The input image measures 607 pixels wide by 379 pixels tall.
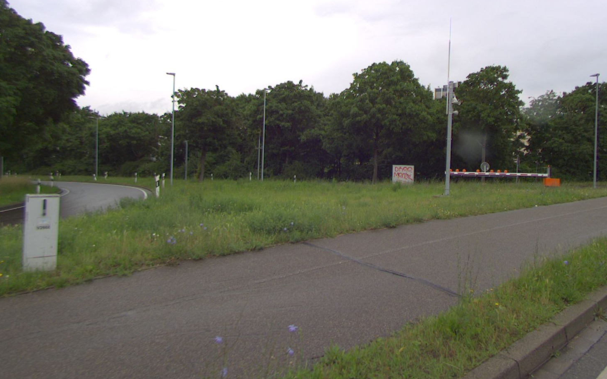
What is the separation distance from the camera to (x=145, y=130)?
2831 inches

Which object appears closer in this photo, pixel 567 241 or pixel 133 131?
pixel 567 241

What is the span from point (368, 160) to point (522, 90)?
25.7 metres

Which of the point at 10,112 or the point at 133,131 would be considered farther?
the point at 133,131

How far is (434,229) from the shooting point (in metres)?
8.44

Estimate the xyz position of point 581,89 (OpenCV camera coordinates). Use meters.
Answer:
(35.15, -12.18, 50.17)

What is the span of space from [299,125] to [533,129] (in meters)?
28.5

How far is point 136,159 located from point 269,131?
36078 mm

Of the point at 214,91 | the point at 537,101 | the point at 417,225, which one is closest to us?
the point at 417,225

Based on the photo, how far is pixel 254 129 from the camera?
5433 cm

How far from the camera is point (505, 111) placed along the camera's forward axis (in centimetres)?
3740

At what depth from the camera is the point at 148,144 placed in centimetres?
7485

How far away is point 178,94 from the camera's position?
3615 centimetres

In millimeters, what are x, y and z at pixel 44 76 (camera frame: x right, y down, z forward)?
(-14615, -6140, 23386)

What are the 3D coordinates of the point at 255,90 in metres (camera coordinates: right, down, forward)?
(-5.94, -11.77, 50.41)

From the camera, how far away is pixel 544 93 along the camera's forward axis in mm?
54266

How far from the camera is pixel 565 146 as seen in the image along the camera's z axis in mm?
42251

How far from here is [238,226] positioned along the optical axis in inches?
312

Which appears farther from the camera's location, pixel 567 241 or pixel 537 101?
pixel 537 101

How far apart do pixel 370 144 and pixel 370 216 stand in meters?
35.7

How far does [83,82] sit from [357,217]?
23.5 m

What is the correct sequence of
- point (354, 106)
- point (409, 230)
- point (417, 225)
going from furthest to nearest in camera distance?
point (354, 106)
point (417, 225)
point (409, 230)

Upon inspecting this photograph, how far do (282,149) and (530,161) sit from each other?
28648 mm
